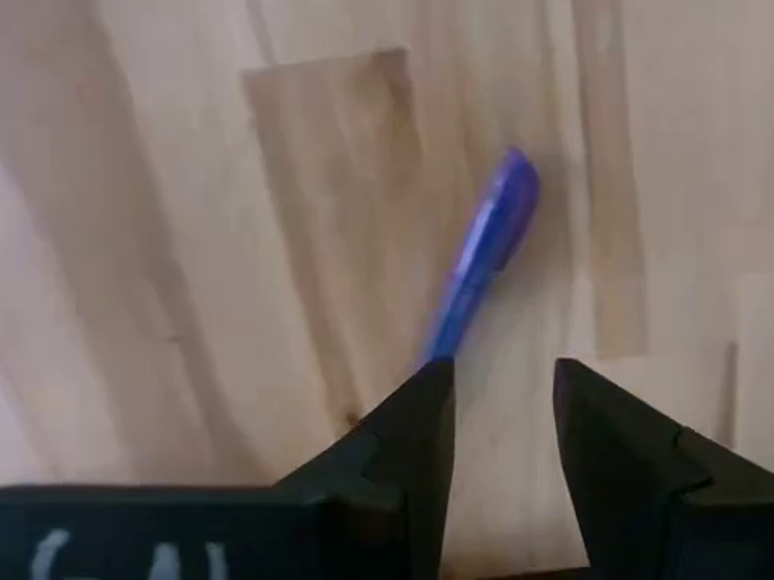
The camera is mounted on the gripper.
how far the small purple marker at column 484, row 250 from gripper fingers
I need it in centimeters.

About 5.3 centimeters straight-line.

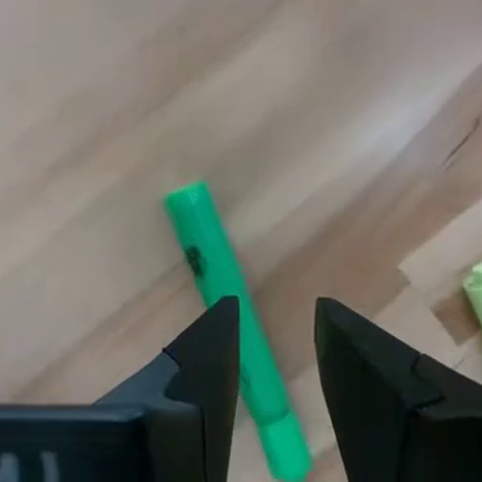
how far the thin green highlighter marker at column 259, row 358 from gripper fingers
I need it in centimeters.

About 6.8 centimeters straight-line.

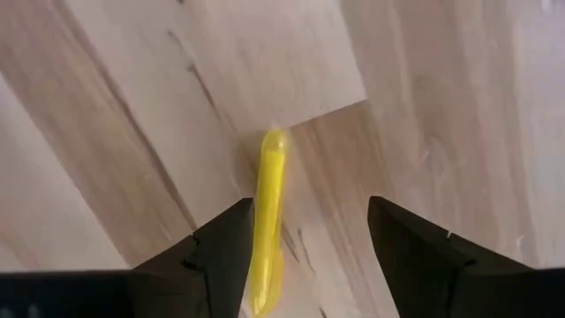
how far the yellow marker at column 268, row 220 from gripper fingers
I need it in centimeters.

About 2.7 centimeters straight-line.

